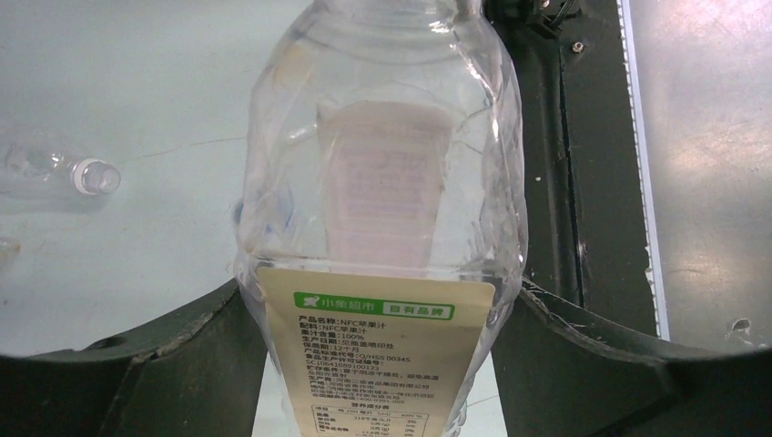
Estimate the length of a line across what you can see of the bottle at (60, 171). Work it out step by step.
True span ≈ 6.1 cm
Endpoints: (60, 137), (60, 198)
Span in pixels = 198 - 137 = 61 px
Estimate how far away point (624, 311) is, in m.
0.326
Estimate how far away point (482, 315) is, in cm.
8.7
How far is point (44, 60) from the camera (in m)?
0.391
